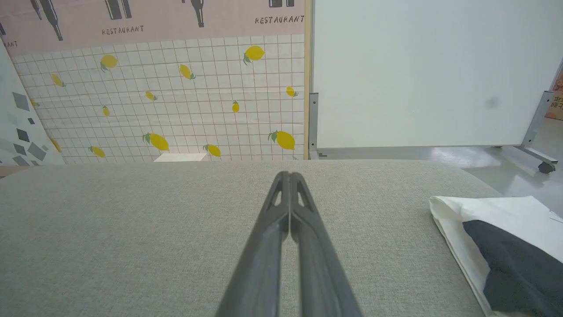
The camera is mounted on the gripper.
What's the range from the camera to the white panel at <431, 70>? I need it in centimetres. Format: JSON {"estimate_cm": 90.6}
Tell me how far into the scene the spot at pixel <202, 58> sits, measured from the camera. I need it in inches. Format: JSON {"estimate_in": 30.8}
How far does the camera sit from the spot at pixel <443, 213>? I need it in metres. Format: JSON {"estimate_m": 0.272}
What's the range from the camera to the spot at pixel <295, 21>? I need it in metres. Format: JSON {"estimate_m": 0.709}
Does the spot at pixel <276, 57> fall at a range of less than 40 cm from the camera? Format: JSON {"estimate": false}
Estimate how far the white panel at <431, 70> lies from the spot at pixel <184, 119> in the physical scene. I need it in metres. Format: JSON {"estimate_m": 1.071}
